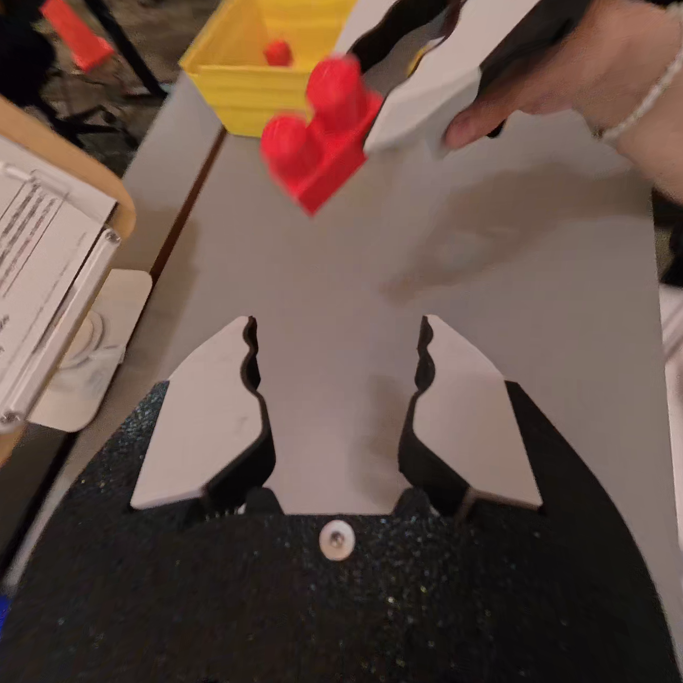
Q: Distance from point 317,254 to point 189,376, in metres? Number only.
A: 0.312
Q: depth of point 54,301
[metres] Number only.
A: 0.278
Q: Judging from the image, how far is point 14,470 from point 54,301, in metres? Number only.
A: 0.241
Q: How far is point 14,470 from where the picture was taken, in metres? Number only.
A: 0.351
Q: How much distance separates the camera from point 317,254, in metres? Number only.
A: 0.375
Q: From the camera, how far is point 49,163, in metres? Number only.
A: 0.283
